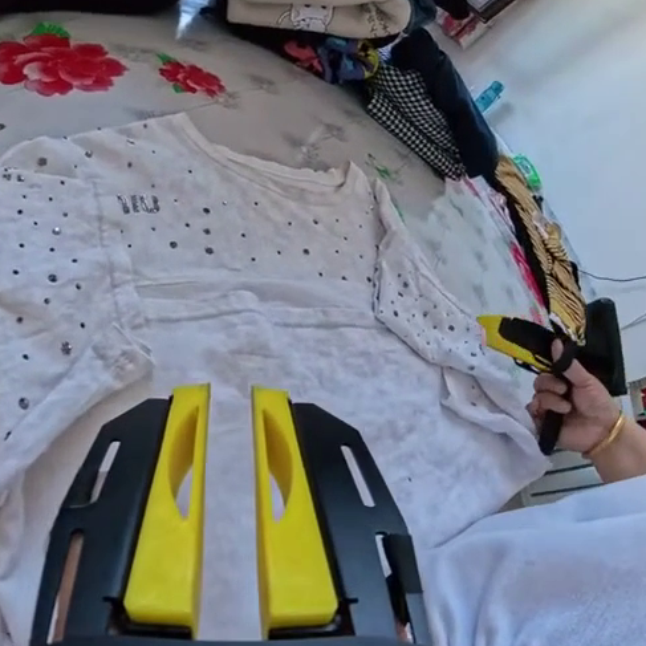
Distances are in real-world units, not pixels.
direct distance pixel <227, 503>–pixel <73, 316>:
14.9 centimeters
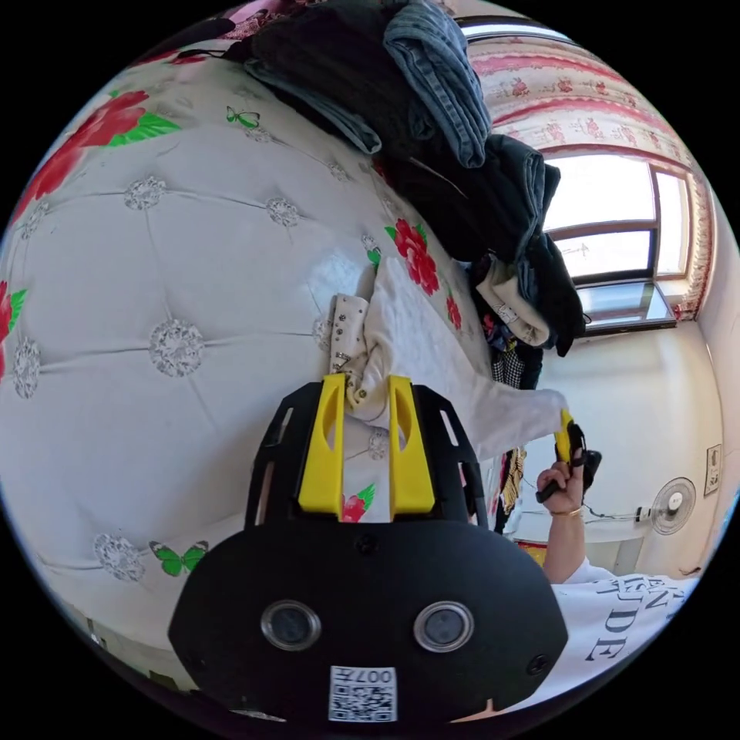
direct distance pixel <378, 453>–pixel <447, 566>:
20.2 centimeters
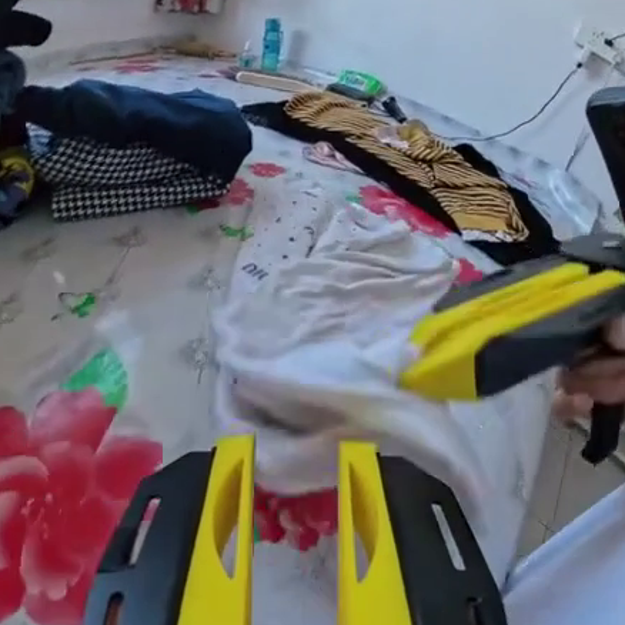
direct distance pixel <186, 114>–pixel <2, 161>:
26.6 centimeters
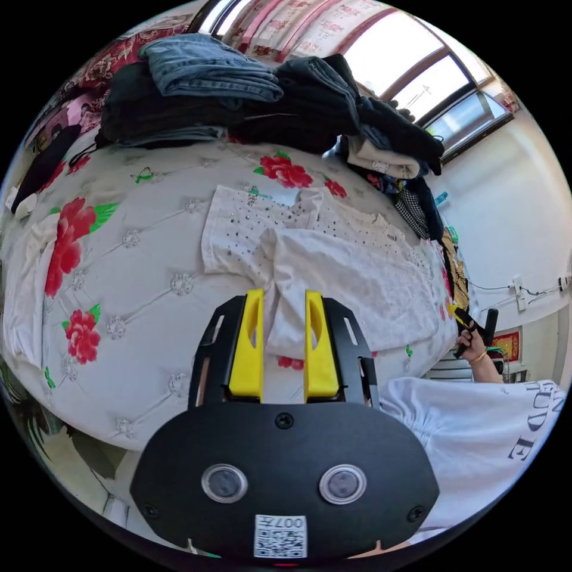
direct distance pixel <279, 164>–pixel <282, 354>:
47.8 centimeters
